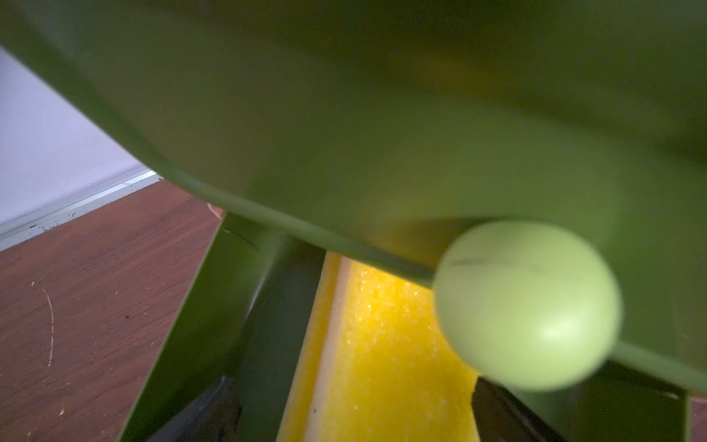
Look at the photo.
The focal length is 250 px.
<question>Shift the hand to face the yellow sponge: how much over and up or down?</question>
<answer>Shift 5 millimeters to the right and 11 millimeters up.</answer>
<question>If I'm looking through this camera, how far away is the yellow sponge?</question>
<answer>About 104 millimeters.</answer>
